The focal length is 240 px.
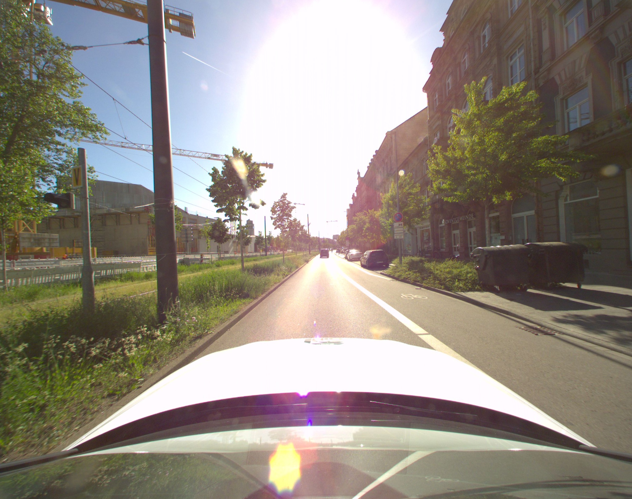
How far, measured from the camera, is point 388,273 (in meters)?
13.7

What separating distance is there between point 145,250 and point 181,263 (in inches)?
1133

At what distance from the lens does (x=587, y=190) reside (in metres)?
11.5

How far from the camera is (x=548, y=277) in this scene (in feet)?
23.4

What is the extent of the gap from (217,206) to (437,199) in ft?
58.8

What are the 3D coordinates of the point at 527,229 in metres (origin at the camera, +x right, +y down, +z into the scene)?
(11.60, -1.05, 13.22)

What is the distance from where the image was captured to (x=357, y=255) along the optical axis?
30.8 meters

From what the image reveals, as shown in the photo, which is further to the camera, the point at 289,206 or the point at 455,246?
the point at 455,246

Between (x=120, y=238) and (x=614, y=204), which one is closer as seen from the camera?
(x=614, y=204)

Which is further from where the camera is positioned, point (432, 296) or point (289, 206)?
point (289, 206)

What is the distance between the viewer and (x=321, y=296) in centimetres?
774

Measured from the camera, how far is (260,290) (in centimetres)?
815

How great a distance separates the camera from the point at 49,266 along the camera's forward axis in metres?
13.9

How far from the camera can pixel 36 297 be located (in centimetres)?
921

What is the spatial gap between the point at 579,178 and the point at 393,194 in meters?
10.8

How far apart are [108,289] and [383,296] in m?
13.4

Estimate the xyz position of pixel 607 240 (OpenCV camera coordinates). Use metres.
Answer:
(11.19, -0.30, 9.22)

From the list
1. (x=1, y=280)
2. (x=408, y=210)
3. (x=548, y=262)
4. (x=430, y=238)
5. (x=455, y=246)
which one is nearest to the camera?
(x=548, y=262)

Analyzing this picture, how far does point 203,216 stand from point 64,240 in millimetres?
25746

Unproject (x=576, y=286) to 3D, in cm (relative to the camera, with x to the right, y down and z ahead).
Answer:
(781, 115, 721)

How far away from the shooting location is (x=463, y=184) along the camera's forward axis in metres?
9.82

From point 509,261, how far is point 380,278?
6154mm

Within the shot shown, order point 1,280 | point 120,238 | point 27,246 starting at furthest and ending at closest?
point 120,238 → point 27,246 → point 1,280
